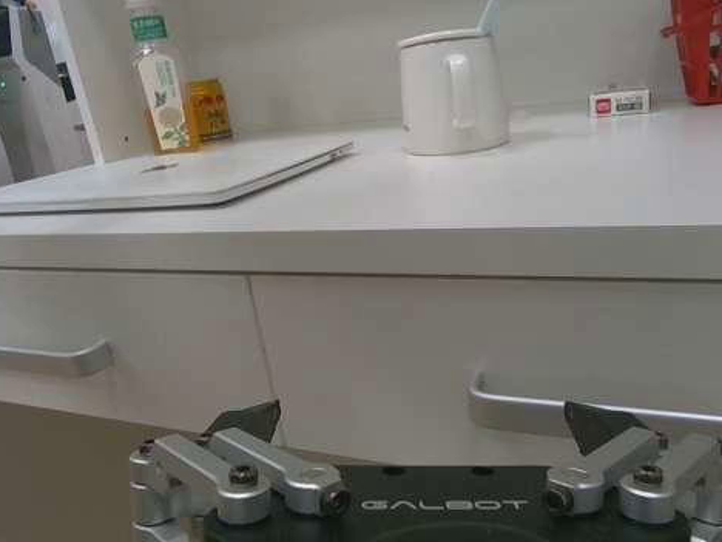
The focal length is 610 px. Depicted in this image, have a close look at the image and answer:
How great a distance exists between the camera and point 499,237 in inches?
10.88

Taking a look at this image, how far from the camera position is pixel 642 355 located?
26.8cm

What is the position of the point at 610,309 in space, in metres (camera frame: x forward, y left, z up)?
(0.267, -0.113, -0.018)

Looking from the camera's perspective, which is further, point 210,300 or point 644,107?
point 644,107

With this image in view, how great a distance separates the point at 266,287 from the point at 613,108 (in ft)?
1.373

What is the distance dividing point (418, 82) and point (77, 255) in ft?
0.931

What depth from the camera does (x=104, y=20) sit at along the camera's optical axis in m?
0.825

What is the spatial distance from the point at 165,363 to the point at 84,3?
0.609m

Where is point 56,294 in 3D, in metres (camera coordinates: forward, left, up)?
(0.433, 0.214, -0.017)

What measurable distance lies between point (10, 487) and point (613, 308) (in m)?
0.727

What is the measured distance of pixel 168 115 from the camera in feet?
2.549

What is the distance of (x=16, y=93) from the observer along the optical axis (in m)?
2.798

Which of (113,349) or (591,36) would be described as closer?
(113,349)

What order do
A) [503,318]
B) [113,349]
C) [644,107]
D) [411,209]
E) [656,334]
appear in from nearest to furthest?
[656,334] < [503,318] < [411,209] < [113,349] < [644,107]

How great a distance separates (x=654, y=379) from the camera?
0.883ft

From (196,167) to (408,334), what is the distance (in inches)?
11.82

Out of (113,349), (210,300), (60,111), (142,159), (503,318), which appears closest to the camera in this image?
(503,318)

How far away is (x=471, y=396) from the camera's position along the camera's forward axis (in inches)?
11.45

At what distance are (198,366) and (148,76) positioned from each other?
0.500 m

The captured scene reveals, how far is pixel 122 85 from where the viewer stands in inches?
33.68

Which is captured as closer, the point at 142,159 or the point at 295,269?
the point at 295,269

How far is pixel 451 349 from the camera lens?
1.018 ft

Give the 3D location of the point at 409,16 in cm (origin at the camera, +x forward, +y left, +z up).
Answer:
(81.4, -6.6, 34.6)
